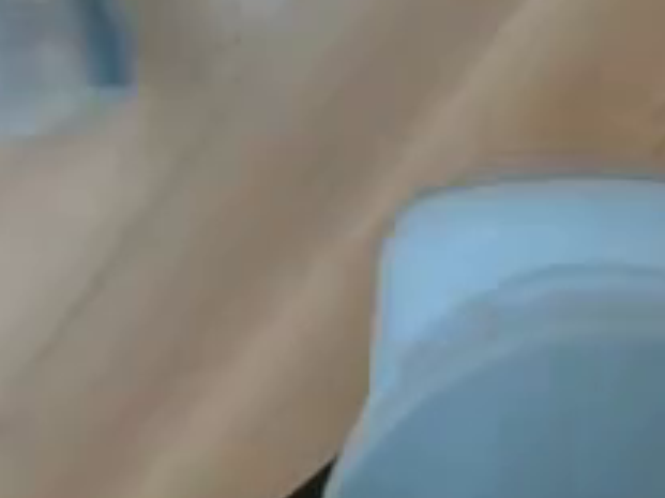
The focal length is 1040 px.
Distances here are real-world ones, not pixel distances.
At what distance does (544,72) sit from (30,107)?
0.089 metres

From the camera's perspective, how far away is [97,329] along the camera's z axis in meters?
0.215

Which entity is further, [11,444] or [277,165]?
[11,444]

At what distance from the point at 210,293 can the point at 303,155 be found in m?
0.033

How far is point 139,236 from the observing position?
210mm

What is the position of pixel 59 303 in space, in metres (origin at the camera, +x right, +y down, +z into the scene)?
(-0.054, 0.011, 0.215)

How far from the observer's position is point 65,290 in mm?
215

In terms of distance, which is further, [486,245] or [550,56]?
[550,56]

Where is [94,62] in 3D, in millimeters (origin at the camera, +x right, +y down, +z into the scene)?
(-40, -31, 186)

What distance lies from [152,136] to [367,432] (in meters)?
0.144

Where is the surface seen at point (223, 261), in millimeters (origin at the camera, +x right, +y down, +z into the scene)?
(-21, 3, 208)

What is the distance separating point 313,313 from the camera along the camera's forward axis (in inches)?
8.15

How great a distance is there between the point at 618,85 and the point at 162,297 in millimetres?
97

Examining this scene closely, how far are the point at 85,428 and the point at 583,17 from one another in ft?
0.422

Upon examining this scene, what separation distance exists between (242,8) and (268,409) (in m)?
0.078

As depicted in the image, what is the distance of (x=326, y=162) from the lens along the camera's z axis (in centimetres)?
20.1

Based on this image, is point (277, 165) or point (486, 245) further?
point (277, 165)

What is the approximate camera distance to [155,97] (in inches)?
8.05

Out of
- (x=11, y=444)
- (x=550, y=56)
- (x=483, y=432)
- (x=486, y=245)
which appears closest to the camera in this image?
(x=483, y=432)

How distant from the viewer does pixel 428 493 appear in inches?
2.67

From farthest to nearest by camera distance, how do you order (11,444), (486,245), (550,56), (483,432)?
(11,444) → (550,56) → (486,245) → (483,432)

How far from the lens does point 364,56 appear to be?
19.7cm

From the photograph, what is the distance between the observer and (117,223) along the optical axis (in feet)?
0.690
